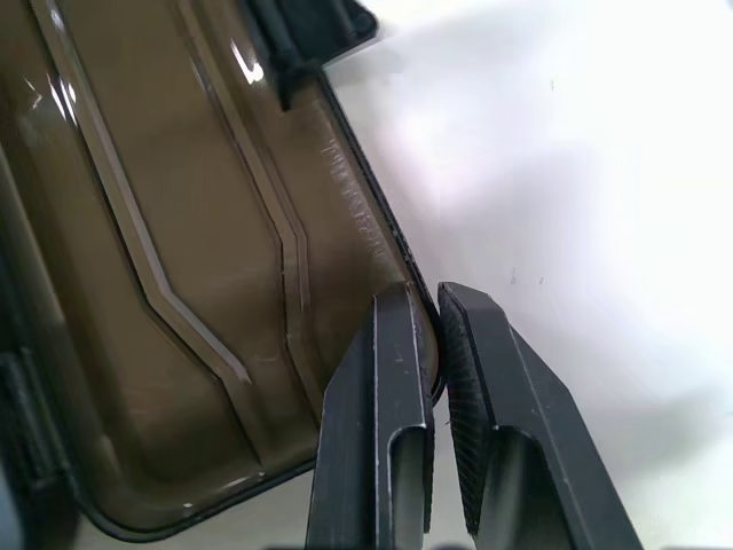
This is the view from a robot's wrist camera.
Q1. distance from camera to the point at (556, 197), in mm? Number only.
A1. 123

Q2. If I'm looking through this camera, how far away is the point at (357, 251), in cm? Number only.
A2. 10.2

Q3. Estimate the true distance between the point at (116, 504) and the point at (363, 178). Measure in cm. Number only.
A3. 8.5

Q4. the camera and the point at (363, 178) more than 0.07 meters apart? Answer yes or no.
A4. yes

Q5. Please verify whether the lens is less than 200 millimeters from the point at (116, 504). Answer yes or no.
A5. yes

